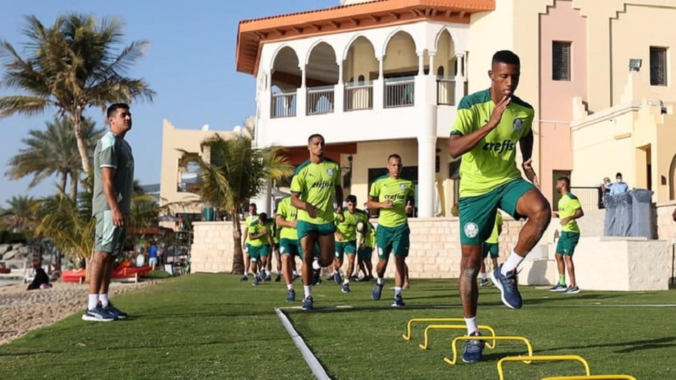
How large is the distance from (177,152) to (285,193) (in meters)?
34.2

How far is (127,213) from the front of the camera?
873 centimetres

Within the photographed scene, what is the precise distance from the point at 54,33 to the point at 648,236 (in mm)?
26276

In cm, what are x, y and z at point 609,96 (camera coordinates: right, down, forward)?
(1025, -351, 3108)

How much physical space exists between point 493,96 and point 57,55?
108 feet

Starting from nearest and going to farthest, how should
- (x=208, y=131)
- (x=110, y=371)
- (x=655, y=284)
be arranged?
(x=110, y=371) < (x=655, y=284) < (x=208, y=131)

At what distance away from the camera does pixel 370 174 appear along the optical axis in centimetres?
3488

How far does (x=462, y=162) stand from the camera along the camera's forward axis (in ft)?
20.1

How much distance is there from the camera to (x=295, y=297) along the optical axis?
12938 mm

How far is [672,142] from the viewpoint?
25812mm

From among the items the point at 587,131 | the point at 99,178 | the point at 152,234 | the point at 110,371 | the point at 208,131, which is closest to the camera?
the point at 110,371

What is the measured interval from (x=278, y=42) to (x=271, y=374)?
29629 mm

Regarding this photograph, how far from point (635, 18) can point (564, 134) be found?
219 inches

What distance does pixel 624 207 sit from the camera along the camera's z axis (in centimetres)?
2206

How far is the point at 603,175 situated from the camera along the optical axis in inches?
1123

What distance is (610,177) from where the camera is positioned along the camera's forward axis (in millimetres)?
28078

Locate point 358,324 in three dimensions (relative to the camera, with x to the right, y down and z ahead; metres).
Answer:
(0.19, 1.29, 7.89)

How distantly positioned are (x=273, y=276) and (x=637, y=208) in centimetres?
1137

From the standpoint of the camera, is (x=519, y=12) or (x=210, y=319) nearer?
(x=210, y=319)

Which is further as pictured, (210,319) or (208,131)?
(208,131)

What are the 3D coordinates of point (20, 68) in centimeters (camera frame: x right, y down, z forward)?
(-1382, -528, 3584)

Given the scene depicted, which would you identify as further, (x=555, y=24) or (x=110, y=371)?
(x=555, y=24)

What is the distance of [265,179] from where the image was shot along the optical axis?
31.7 meters
